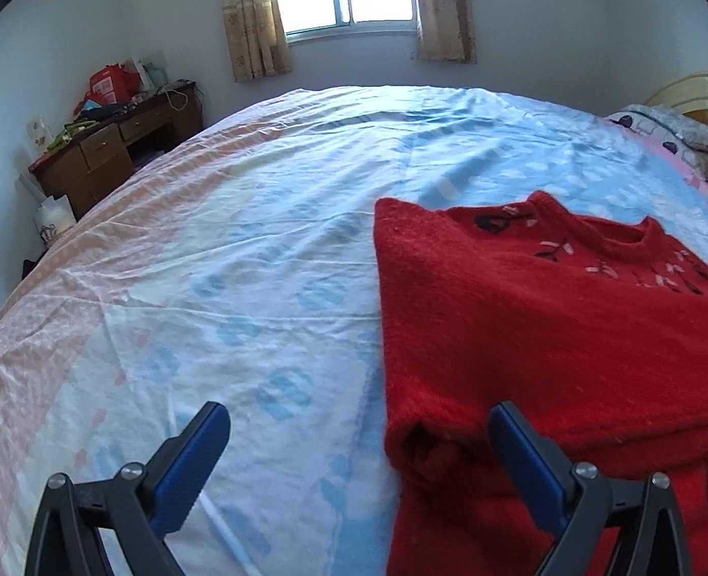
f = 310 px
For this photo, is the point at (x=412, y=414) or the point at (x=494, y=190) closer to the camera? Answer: The point at (x=412, y=414)
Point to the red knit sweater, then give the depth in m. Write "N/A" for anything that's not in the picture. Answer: (x=544, y=335), 0.123 meters
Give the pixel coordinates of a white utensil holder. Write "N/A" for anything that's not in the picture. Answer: N/A
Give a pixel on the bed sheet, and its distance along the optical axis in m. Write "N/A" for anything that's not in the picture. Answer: (x=238, y=272), 0.216 meters
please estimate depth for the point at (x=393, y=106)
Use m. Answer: 0.617 meters
